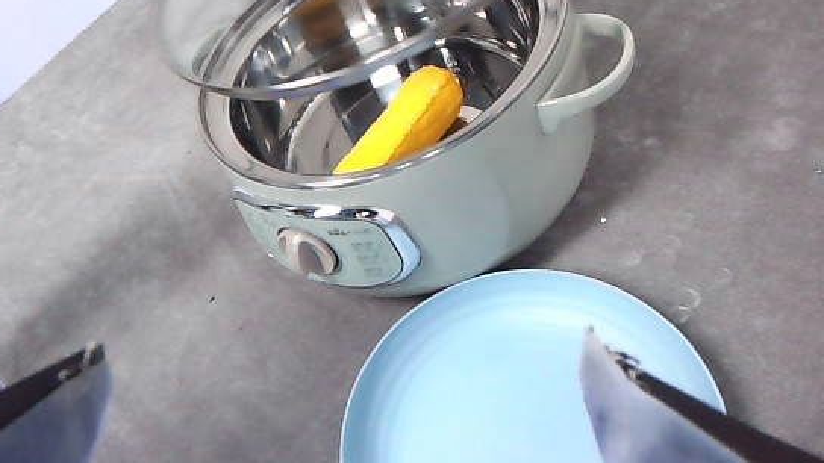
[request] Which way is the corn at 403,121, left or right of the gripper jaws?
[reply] right
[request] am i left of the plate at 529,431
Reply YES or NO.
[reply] YES
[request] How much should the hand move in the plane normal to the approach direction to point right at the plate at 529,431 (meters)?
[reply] right 0.097 m and down 0.166 m
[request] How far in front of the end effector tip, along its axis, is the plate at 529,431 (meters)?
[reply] 0.205 m
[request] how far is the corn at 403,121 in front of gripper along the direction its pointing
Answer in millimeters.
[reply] 332 mm
